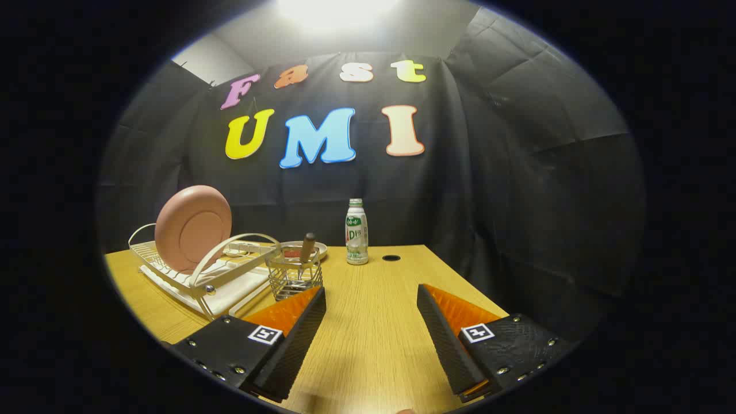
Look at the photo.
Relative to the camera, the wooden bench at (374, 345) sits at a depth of 15.2 cm.
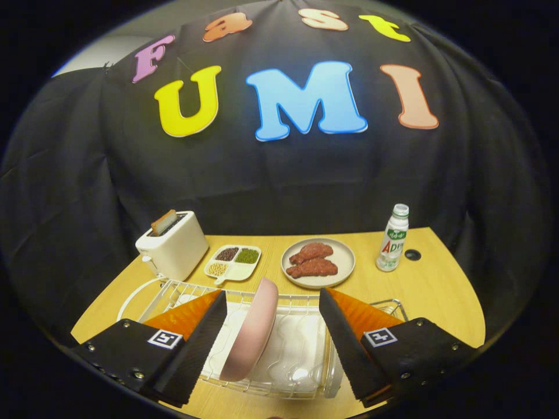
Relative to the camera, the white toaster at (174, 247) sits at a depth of 45.5 cm.
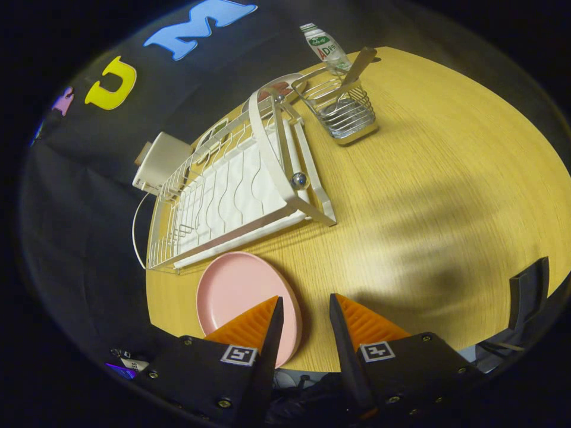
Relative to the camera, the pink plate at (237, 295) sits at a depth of 24.2 cm.
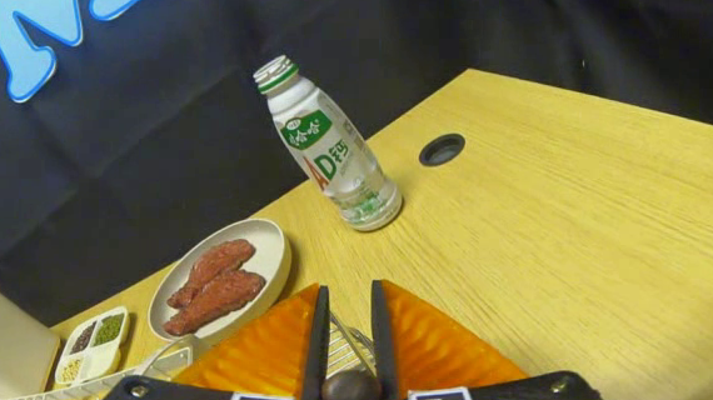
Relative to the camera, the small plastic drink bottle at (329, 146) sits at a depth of 32.2 cm.
